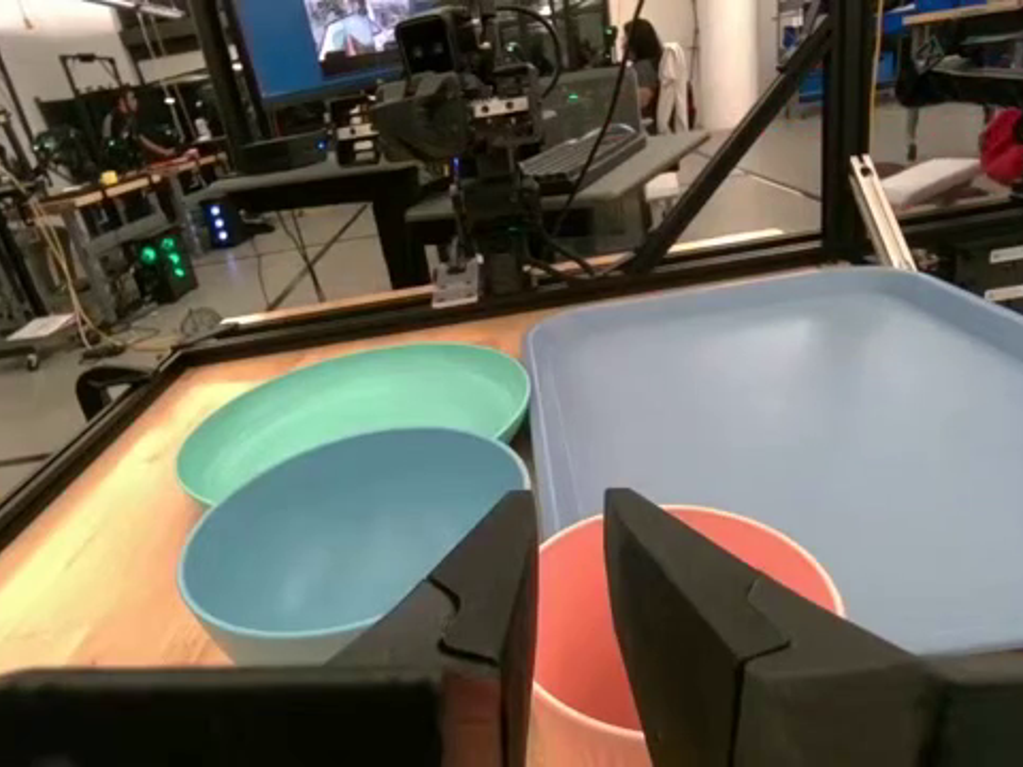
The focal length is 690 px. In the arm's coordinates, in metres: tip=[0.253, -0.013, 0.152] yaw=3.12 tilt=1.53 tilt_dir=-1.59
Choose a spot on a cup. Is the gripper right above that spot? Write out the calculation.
Cup: at (574, 642)
Going straight down, the gripper lands: below the image
Gap right in the image ≈ -0.002 m
Gap up in the image ≈ 0.071 m
Image right, in the arm's axes = (cos(yaw), sin(yaw)) = (cos(3.12), sin(3.12)) = (-1.000, 0.022)
Image up, in the arm's axes = (-sin(yaw), cos(yaw)) = (-0.022, -1.000)
Move = gap right · image right + gap up · image up = -0.002 · (-1.000, 0.022) + 0.071 · (-0.022, -1.000) = (0.000, -0.071) m
Goal = tip + move = (0.253, -0.013) + (0.000, -0.071) = (0.253, -0.084) m
Distance to move = √(0.000² + (-0.071)²) = 0.071 m
Lined up (within 0.02 m)? 0.071 ≥ 0.02, so no
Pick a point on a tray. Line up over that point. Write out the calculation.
Tray: at (840, 403)
Going straight down, the gripper lands: below the image
Gap right in the image ≈ 0.196 m
Gap up in the image ≈ 0.324 m
Image right, in the arm's axes = (cos(yaw), sin(yaw)) = (cos(3.12), sin(3.12)) = (-1.000, 0.022)
Image up, in the arm's axes = (-sin(yaw), cos(yaw)) = (-0.022, -1.000)
Move = gap right · image right + gap up · image up = 0.196 · (-1.000, 0.022) + 0.324 · (-0.022, -1.000) = (-0.203, -0.320) m
Goal = tip + move = (0.253, -0.013) + (-0.203, -0.320) = (0.050, -0.333) m
Distance to move = √((-0.203)² + (-0.320)²) = 0.379 m
Lined up before the move (within 0.02 m)? 0.379 ≥ 0.02, so no
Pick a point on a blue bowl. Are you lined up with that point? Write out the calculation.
Blue bowl: at (310, 552)
Going straight down, the gripper lands: below the image
Gap right in the image ≈ -0.135 m
Gap up in the image ≈ 0.217 m
Image right, in the arm's axes = (cos(yaw), sin(yaw)) = (cos(3.12), sin(3.12)) = (-1.000, 0.022)
Image up, in the arm's axes = (-sin(yaw), cos(yaw)) = (-0.022, -1.000)
Move = gap right · image right + gap up · image up = -0.135 · (-1.000, 0.022) + 0.217 · (-0.022, -1.000) = (0.130, -0.220) m
Goal = tip + move = (0.253, -0.013) + (0.130, -0.220) = (0.383, -0.233) m
Distance to move = √(0.130² + (-0.220)²) = 0.256 m
Lined up (within 0.02 m)? 0.256 ≥ 0.02, so no
